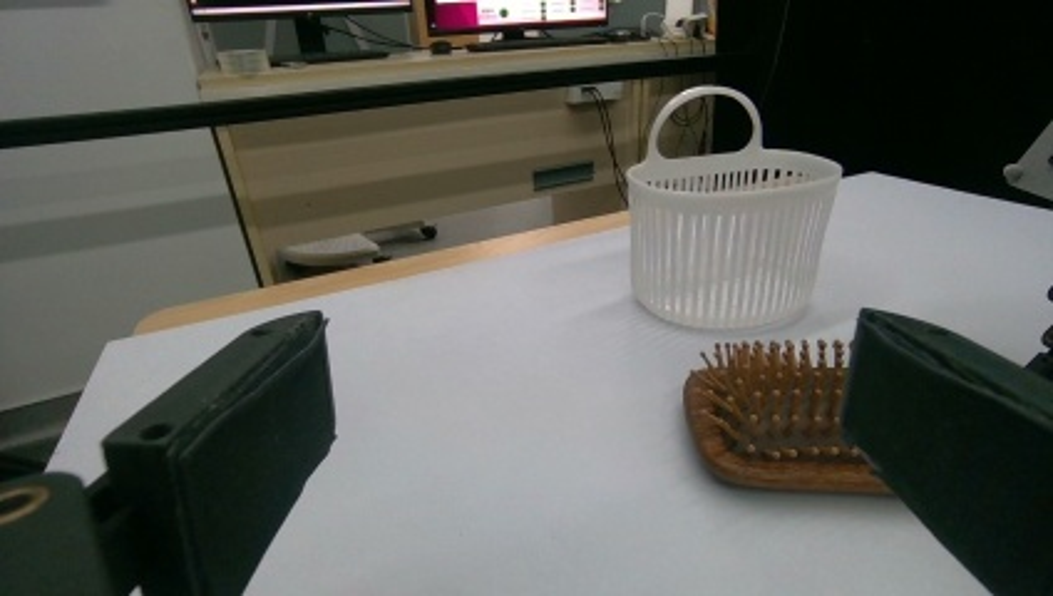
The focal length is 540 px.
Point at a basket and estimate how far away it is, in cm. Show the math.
Position in the image: (728, 209)
Endpoints: (628, 187), (823, 235)
Apparent size = √((823 − 628)² + (235 − 187)²) = 201 px
True size ≈ 12.4 cm
Distance from the camera = focal length × true size / apparent size = 540 × 12.4 / 201 = 33.3 cm
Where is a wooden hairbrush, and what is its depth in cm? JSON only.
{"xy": [766, 391], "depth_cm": 25.2}
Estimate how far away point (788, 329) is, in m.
0.345
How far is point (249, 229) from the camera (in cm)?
133.6
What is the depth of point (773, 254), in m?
0.323
